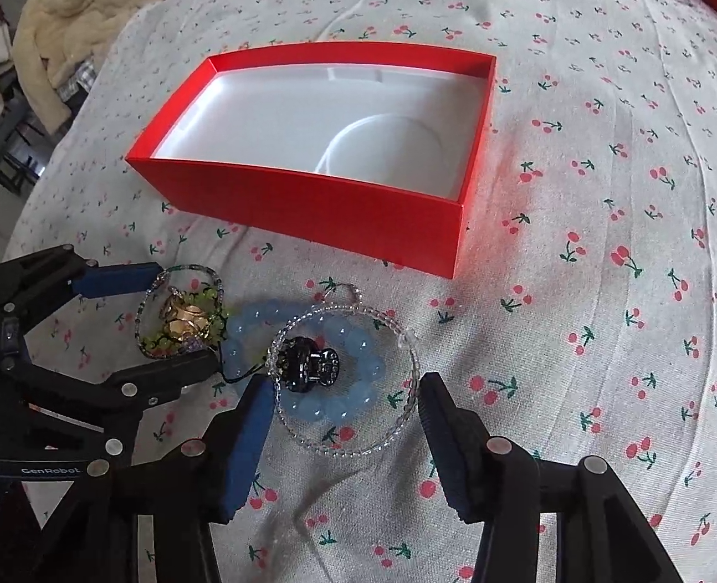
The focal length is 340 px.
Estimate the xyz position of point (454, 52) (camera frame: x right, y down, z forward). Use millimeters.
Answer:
(47, -116, 131)

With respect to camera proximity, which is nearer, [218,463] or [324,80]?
[218,463]

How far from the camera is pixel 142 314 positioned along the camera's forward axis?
0.579 feet

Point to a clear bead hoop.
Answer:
[359, 453]

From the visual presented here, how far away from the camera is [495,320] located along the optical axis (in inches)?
5.20

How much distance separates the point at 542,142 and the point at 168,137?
0.219 meters

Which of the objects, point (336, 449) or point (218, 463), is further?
point (336, 449)

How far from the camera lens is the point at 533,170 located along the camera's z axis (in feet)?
0.505

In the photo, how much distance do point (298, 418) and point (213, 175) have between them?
115mm

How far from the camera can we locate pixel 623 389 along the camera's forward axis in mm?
107

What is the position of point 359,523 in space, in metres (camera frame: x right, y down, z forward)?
(0.001, 0.091, 0.111)

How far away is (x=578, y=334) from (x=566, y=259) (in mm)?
35

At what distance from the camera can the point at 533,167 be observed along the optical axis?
6.09 inches

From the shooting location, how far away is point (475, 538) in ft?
0.326

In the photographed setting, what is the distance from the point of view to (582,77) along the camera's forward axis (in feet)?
0.524

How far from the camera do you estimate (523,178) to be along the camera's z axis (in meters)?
0.154

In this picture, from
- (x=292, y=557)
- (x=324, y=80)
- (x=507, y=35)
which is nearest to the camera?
(x=292, y=557)

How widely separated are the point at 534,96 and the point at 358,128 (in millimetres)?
121
